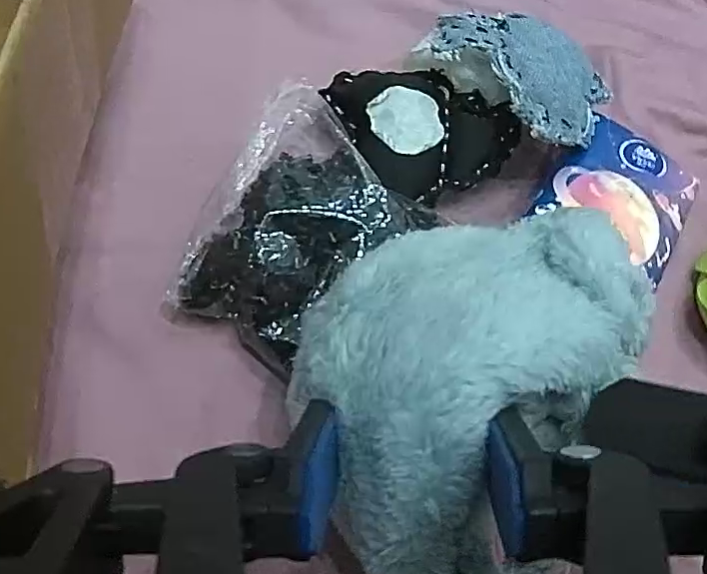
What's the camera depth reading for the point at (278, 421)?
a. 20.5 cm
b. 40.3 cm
a
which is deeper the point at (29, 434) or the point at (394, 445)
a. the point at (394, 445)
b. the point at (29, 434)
b
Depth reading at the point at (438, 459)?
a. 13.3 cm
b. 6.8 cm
a
